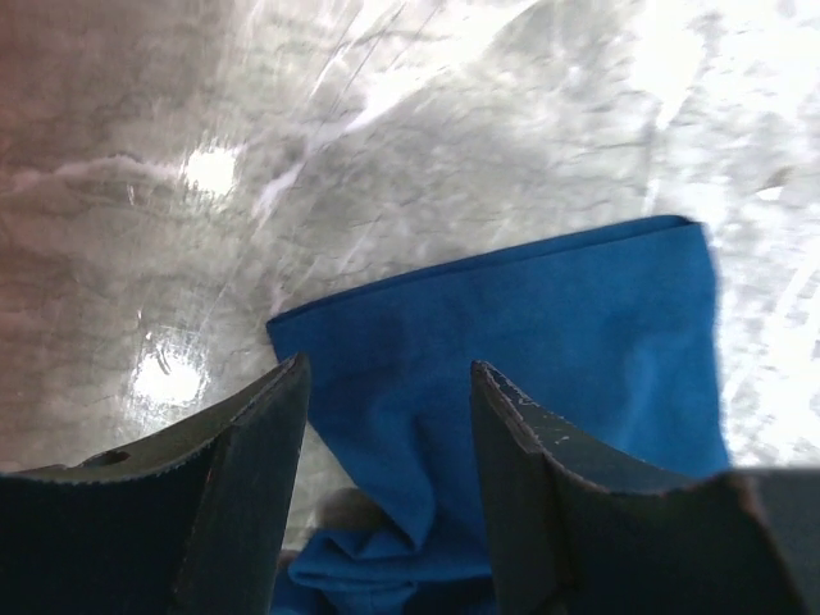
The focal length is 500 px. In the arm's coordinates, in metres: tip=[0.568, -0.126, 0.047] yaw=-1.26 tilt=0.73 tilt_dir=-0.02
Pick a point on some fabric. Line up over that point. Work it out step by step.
Fabric: pixel (593, 319)
Going straight down, the gripper lands at: (372, 350)
Gap right in the image: about 0.082 m
Gap up in the image: about 0.007 m
Image right, in the arm's axes = (cos(yaw), sin(yaw)) = (cos(-1.26), sin(-1.26)) = (0.306, -0.952)
Image up, in the arm's axes = (-sin(yaw), cos(yaw)) = (0.952, 0.306)
Move = gap right * image right + gap up * image up = 0.082 * (0.306, -0.952) + 0.007 * (0.952, 0.306) = (0.032, -0.076) m
Target = tip + move = (0.568, -0.126) + (0.032, -0.076) = (0.600, -0.202) m
Distance to move = sqrt(0.032^2 + (-0.076)^2) = 0.082 m
Lined up before moving (within 0.02 m)? 0.082 >= 0.02, so no
